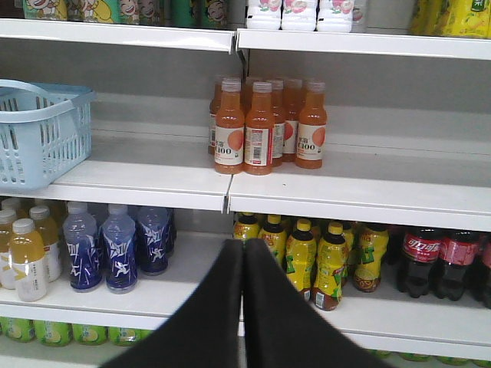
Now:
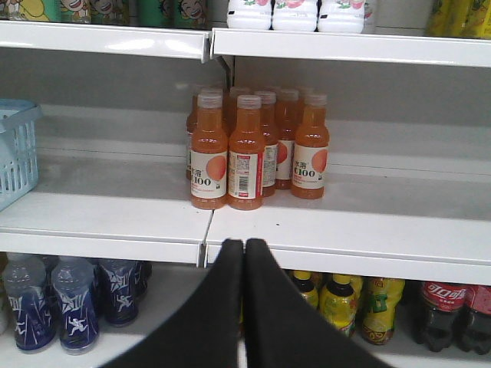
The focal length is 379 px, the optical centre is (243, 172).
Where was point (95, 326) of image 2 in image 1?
[134, 272]
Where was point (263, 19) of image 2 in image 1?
[274, 22]
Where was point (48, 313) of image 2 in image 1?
[97, 260]
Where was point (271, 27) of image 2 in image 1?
[280, 28]
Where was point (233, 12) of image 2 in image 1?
[251, 16]
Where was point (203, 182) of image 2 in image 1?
[225, 151]
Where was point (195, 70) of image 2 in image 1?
[217, 64]
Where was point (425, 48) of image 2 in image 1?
[394, 43]
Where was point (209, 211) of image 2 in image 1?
[229, 175]
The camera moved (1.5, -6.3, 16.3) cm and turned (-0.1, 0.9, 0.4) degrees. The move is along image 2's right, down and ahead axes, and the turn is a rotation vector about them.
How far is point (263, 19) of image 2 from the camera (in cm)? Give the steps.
Match in image 1: (274, 22)
Lens distortion: small
Without the rotation = (274, 22) rotated by (0.1, -0.9, -0.4) degrees = (267, 21)
Shift in x = 267 - 263 = 4 px, too small to triangulate
Estimated depth ~ 53.5 cm
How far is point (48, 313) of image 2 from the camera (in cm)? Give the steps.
Match in image 1: (97, 260)
Lens distortion: small
Without the rotation = (97, 260) rotated by (0.1, -0.9, -0.4) degrees = (91, 261)
Shift in y = 261 - 313 = -52 px
Pixels from centre = 261 - 172 = 89 px
Depth = (focal length * move down - pixels from centre * move ahead) / shift = (379 * (-6.3) - 89 * 16.3) / (-52) = (-2387.7 - 1450.7) / (-52) = -3838.4 / (-52) = 73.8 cm
